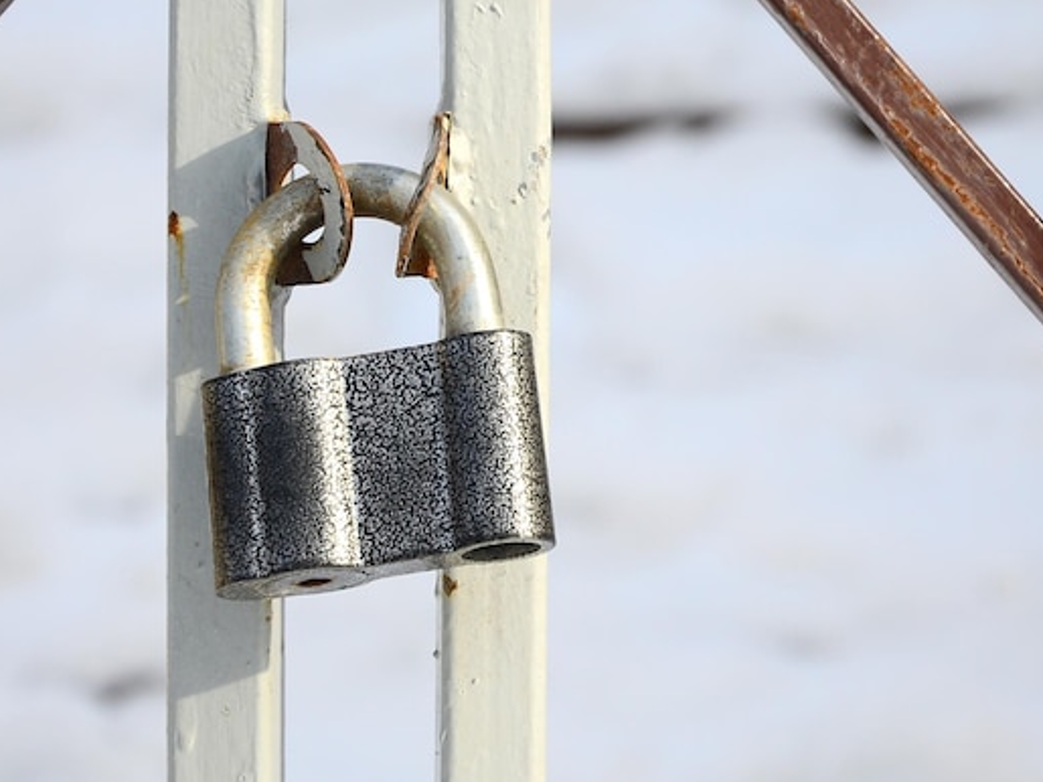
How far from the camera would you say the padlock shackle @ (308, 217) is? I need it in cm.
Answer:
72.0 cm
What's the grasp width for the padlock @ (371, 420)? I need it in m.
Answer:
0.080 m
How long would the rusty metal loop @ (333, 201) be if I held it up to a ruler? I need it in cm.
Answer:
4.1 cm
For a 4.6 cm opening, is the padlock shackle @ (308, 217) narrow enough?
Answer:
no
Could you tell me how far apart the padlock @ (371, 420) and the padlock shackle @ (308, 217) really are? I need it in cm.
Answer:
6.0 cm
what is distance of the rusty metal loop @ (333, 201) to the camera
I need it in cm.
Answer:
71.6 cm
